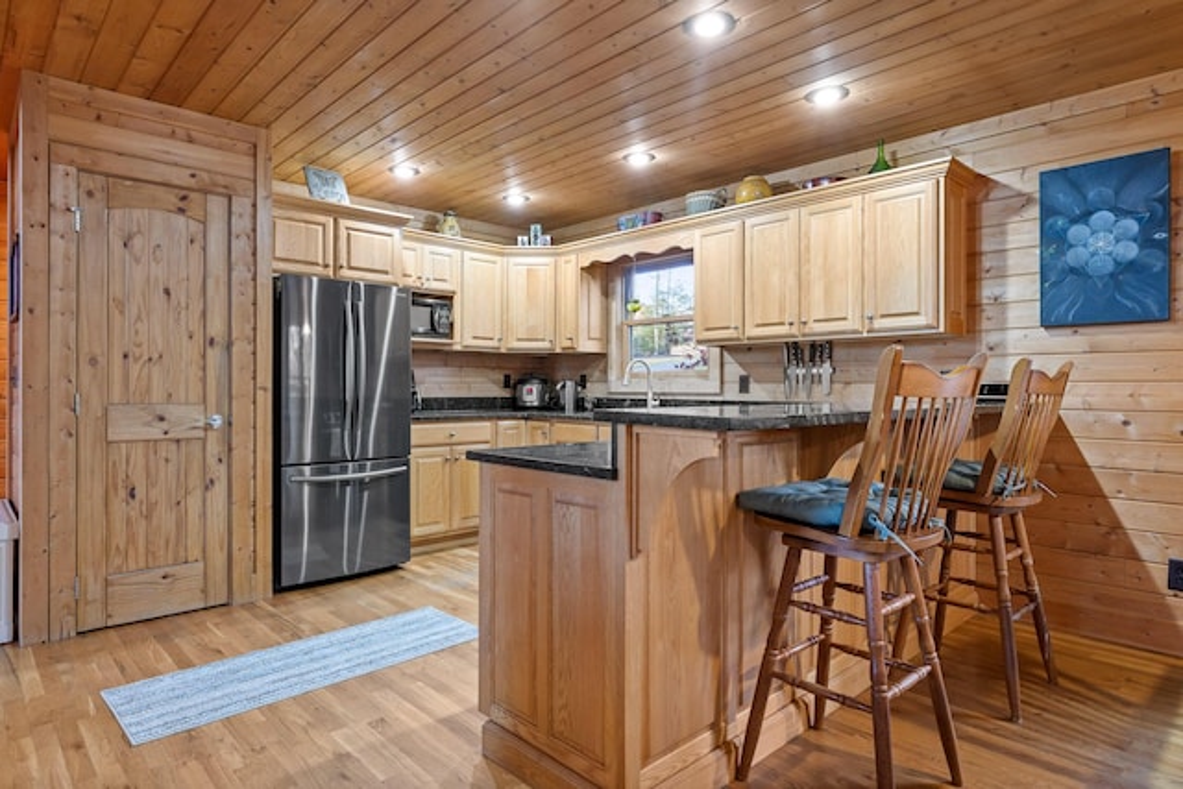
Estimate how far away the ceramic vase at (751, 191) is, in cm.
395.5
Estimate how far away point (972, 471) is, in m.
2.370
